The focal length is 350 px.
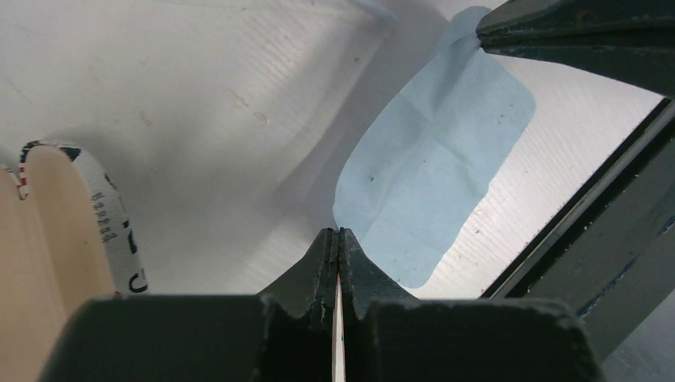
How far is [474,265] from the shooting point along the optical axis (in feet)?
0.758

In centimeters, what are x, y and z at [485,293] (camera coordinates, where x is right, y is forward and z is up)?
(10.2, 24.3, -6.9)

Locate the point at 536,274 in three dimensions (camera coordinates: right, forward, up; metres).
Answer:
(0.147, 0.260, -0.061)

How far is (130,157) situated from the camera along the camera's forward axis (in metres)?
0.159

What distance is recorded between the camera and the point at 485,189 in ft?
0.704

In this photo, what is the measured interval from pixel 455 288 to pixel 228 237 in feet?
0.497

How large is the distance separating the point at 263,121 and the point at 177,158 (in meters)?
0.045

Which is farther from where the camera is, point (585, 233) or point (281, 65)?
point (585, 233)

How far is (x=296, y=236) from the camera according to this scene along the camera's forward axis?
192 millimetres

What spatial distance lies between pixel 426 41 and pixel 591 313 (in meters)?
0.261

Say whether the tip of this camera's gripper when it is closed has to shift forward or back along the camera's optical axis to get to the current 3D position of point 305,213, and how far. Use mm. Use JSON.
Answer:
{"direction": "forward", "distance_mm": 39}

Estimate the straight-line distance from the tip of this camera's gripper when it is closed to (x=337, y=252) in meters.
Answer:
0.034

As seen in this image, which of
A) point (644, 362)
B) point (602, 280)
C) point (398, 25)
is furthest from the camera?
point (644, 362)

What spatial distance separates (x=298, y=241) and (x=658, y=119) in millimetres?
266

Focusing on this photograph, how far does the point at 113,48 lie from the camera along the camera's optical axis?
0.145 meters

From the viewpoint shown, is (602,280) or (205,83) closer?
(205,83)

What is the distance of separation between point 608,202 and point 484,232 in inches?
4.41

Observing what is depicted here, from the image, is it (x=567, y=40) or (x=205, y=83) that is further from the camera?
(x=205, y=83)

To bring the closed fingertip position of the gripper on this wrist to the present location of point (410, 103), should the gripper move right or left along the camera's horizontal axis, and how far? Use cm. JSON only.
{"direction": "right", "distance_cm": 3.7}

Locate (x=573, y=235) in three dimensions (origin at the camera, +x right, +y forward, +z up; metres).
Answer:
(0.174, 0.256, -0.030)

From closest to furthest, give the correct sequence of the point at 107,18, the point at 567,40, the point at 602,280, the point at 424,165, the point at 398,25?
the point at 567,40
the point at 107,18
the point at 398,25
the point at 424,165
the point at 602,280

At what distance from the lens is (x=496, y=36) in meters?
0.125

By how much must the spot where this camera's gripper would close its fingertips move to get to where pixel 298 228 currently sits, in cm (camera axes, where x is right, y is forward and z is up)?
(-2.3, 4.1, 0.0)

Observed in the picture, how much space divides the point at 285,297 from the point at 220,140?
0.113 metres

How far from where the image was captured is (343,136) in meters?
0.182

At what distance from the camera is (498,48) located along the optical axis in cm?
12.9

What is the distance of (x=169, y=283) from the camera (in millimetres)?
181
